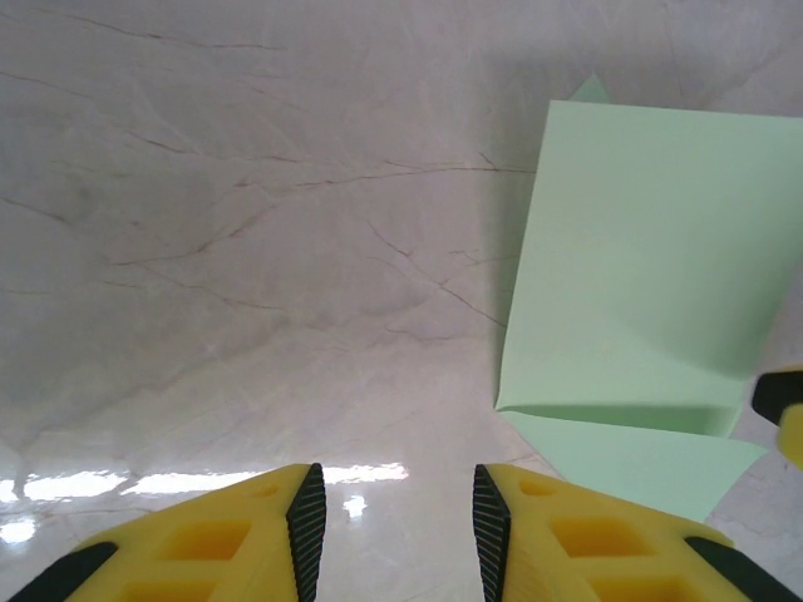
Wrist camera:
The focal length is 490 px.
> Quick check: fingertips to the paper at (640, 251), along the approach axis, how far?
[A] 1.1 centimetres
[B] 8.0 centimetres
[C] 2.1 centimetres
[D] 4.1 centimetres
B
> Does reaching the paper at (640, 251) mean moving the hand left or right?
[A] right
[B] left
A
